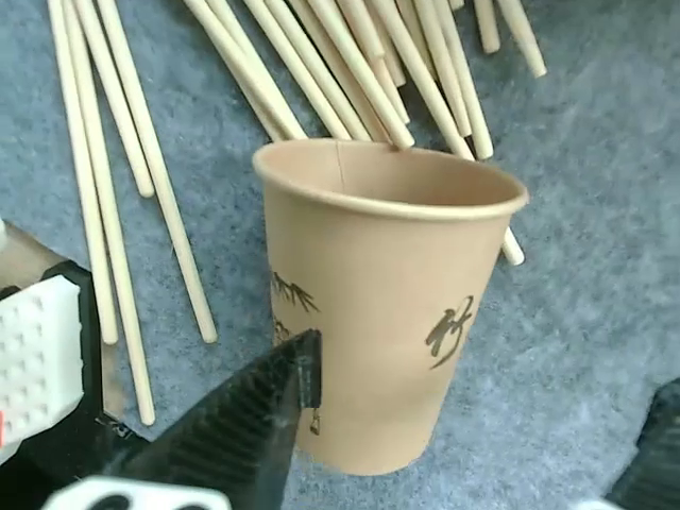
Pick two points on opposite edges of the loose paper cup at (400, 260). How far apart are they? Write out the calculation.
Real size ≈ 10.1 cm
Endpoints: (386, 145), (424, 448)
Size in the image = sqrt((424 - 386)^2 + (448 - 145)^2) = 305 px
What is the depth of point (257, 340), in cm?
19.2
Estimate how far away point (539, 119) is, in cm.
16.6
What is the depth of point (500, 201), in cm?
13.6
